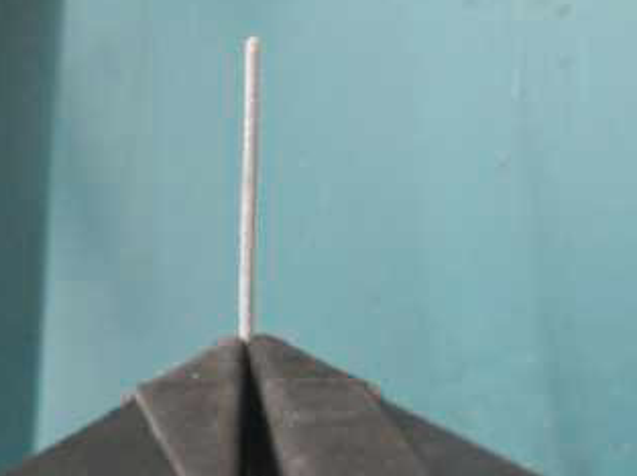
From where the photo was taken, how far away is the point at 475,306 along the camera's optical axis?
0.858 feet

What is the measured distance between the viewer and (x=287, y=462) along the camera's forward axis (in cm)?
11.4

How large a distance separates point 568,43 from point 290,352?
6.13 inches

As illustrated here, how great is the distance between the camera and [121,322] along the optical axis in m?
0.26

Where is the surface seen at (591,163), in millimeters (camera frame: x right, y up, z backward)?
(54, 15, -273)

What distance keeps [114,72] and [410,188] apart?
67mm

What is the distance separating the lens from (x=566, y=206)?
0.27 meters

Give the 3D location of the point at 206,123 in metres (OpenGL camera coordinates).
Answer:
(-0.023, 0.024, -0.275)

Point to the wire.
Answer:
[249,192]

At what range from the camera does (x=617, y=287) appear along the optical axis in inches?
10.35

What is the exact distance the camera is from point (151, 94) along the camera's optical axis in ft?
0.91

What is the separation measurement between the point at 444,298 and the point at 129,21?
9.0 cm

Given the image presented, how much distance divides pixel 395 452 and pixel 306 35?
0.601ft

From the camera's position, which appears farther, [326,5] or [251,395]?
[326,5]

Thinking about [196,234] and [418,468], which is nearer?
[418,468]

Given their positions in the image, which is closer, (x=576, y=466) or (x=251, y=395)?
(x=251, y=395)

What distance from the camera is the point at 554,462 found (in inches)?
9.84

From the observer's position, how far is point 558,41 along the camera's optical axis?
0.928 ft
